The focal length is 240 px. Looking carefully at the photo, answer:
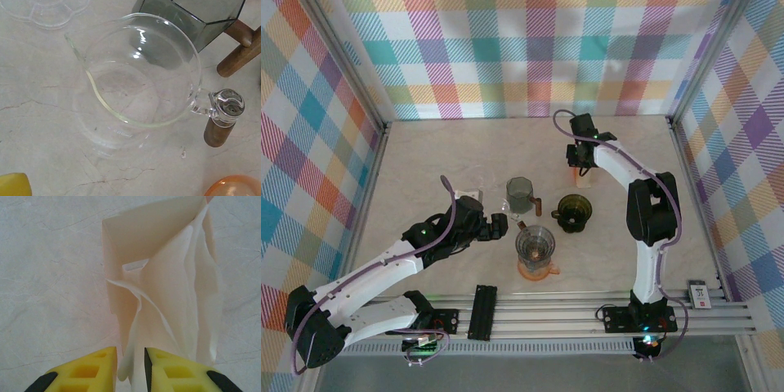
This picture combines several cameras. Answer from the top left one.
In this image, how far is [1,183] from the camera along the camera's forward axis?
8.2 centimetres

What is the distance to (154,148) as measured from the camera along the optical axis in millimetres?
251

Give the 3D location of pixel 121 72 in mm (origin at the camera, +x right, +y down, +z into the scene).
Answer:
(-10, -28, 263)

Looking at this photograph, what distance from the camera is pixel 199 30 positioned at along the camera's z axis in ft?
0.64

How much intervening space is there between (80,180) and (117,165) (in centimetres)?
3.7

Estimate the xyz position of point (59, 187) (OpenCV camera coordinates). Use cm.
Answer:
(-6.4, 8.1, 22.3)

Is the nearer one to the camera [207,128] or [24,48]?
[207,128]

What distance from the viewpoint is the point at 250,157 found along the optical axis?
27.6 centimetres

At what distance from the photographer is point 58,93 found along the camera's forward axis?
0.24m

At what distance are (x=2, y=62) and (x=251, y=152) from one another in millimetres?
286

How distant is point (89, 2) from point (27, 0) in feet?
0.21

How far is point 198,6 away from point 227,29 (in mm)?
50

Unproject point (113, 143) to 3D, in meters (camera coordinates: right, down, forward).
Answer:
(-0.017, 0.045, 0.243)

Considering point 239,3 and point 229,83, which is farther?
point 229,83

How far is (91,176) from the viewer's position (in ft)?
0.76

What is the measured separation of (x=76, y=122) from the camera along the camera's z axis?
0.24 metres

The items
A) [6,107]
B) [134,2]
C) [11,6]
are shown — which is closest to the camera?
[6,107]

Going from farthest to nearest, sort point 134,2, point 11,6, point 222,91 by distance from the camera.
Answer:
1. point 134,2
2. point 11,6
3. point 222,91

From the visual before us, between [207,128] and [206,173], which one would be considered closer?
[207,128]

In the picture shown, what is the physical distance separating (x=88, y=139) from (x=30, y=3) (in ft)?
0.50

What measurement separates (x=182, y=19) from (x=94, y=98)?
0.380 feet

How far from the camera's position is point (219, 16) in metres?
0.19

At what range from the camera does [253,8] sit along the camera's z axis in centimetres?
33.2
